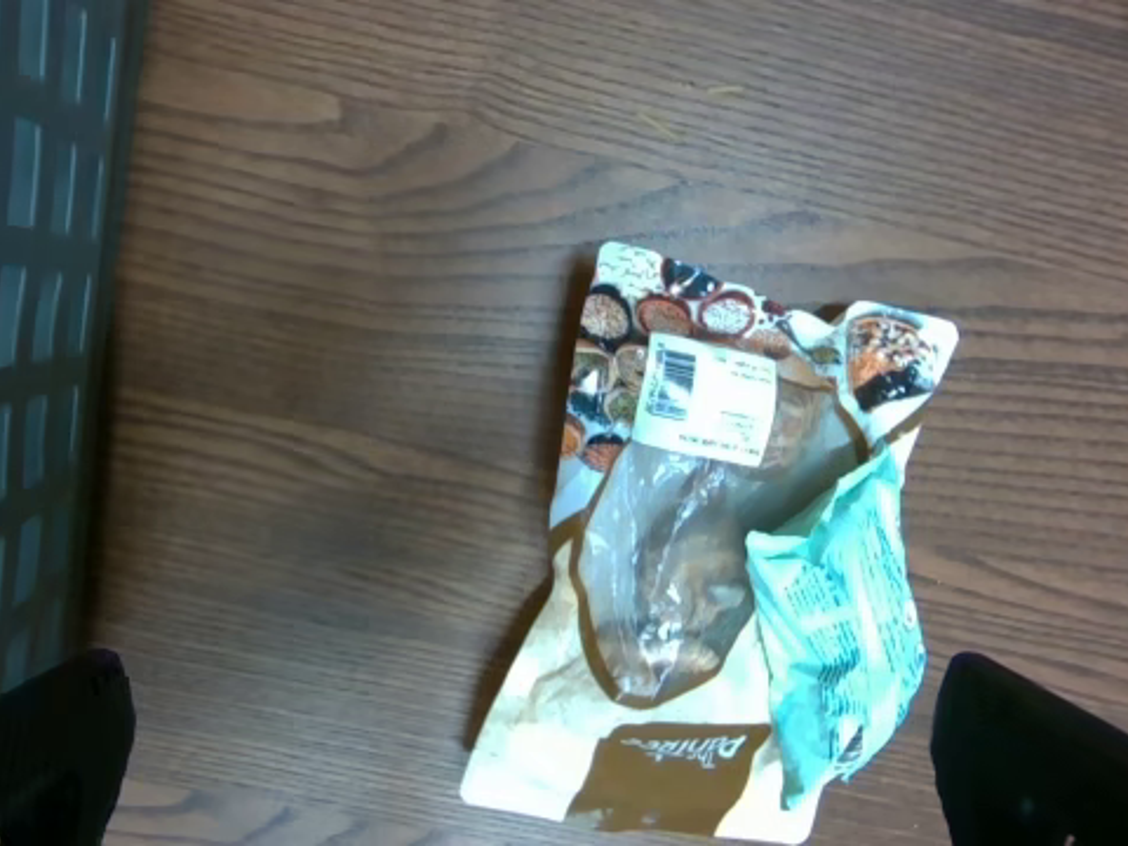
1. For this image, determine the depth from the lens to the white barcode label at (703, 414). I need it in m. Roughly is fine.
0.27
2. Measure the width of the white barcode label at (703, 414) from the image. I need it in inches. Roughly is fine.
2
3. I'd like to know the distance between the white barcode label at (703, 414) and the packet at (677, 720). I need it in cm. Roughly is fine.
12
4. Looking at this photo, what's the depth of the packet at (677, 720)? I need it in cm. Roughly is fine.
30
